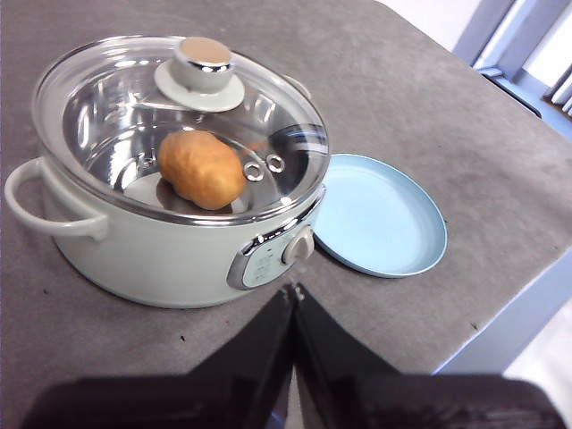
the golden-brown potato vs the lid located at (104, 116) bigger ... the lid
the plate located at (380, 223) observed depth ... 20.4 inches
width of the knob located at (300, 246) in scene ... 1.3 inches
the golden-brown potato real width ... 2.5 inches
